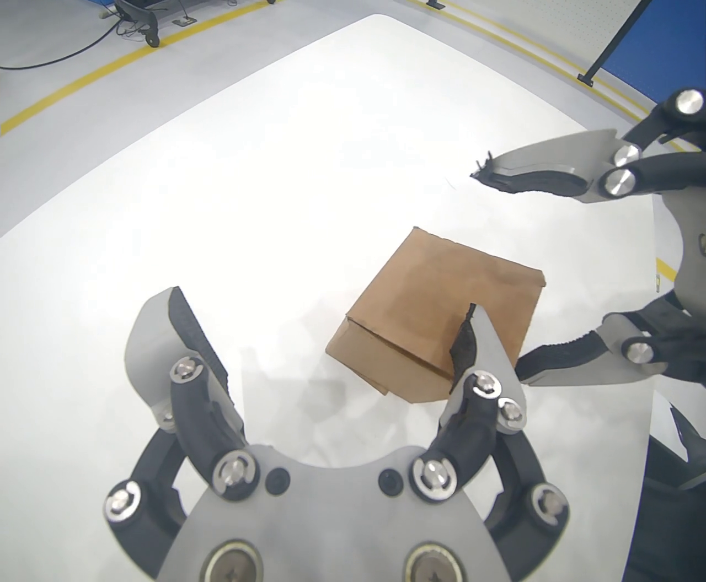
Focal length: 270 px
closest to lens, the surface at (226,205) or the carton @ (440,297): the carton @ (440,297)
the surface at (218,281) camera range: 0.217 meters
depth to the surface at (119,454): 0.161 meters
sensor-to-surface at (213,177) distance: 0.258 meters
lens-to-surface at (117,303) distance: 0.197 meters
